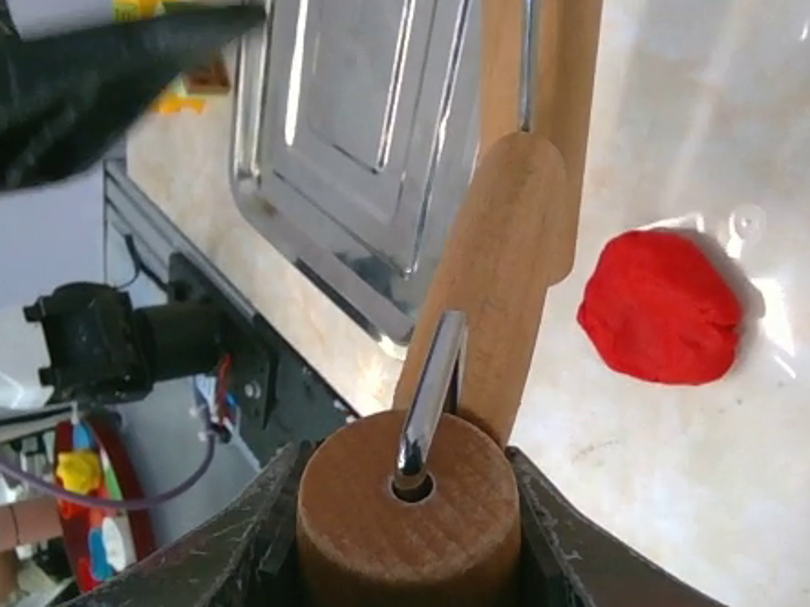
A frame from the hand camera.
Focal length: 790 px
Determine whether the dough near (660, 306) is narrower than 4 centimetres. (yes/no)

No

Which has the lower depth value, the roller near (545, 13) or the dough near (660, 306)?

The roller

